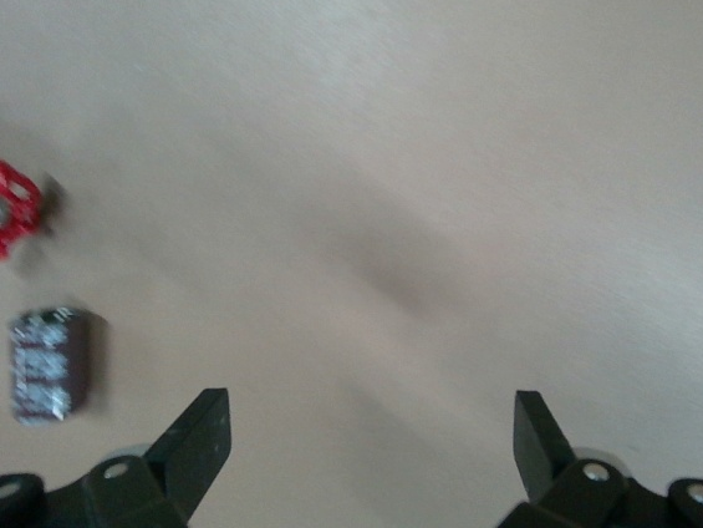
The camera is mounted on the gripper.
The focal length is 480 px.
<question>What's the end-to-end length of the brown capacitor? Answer in a sentence.</question>
<answer>The length of the brown capacitor is about 5.2 centimeters.</answer>
<question>What's the depth of the brown capacitor in this frame? Answer in a sentence.</question>
<answer>The brown capacitor is at a depth of 21.5 centimeters.</answer>
